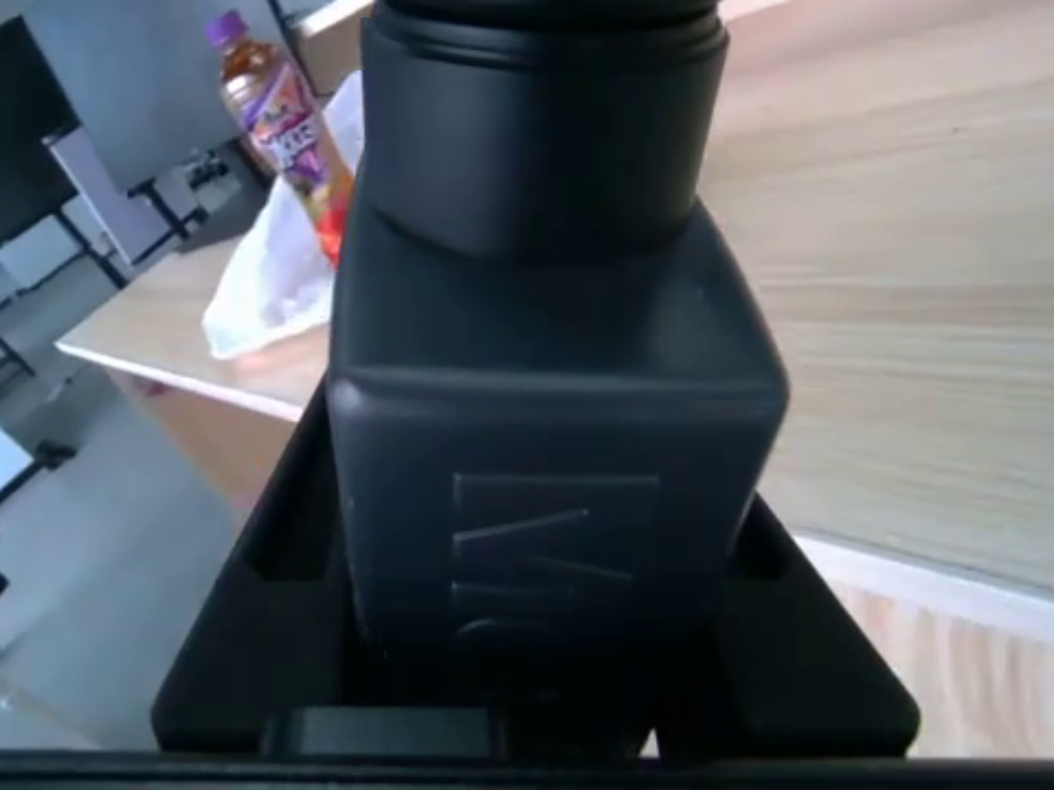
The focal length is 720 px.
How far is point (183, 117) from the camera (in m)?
1.085
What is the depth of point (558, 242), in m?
0.063
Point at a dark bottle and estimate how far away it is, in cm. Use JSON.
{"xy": [558, 393], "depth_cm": 5.6}
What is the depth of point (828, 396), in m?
0.257
